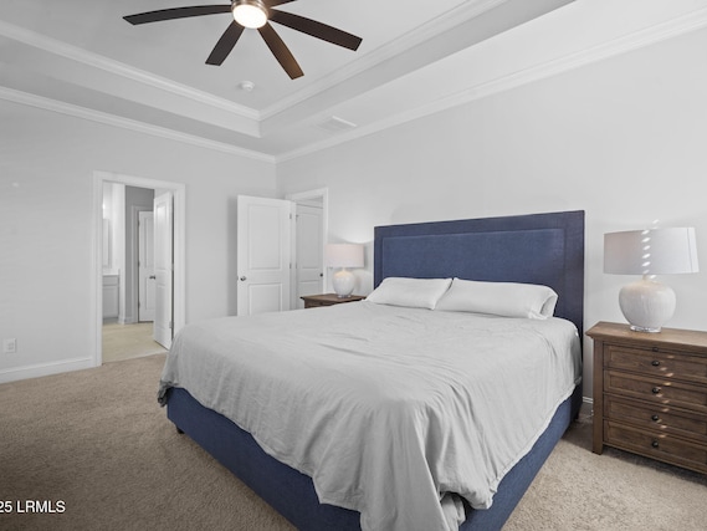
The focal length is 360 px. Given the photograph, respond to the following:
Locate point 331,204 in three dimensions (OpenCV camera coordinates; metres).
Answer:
(-0.28, -0.79, 4.72)

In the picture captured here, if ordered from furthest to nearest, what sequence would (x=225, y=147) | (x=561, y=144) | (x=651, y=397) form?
(x=225, y=147) > (x=561, y=144) > (x=651, y=397)

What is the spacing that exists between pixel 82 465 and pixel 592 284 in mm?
3457

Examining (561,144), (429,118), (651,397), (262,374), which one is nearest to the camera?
(262,374)

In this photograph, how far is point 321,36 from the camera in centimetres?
224

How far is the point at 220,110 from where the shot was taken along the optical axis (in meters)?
4.19

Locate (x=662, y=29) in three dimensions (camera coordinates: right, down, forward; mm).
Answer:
(2036, -1551, 2331)

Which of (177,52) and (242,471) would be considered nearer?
(242,471)

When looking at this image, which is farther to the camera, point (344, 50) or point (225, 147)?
point (225, 147)

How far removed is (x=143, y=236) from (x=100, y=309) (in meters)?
3.51

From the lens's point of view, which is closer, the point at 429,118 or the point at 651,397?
the point at 651,397

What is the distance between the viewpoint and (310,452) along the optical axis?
4.36 ft

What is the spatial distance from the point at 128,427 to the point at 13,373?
189 cm

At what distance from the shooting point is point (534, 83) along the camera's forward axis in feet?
9.59

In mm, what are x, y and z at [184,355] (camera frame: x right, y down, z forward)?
(-1006, 535, 2210)

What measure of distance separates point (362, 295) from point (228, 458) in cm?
265

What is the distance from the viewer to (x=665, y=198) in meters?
2.35

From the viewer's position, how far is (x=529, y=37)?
8.17ft

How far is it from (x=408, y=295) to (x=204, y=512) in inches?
81.6

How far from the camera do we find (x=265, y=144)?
4882 mm

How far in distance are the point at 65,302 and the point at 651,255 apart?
4.94 m

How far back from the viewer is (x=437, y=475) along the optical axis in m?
1.06

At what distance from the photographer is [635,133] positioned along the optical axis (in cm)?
246
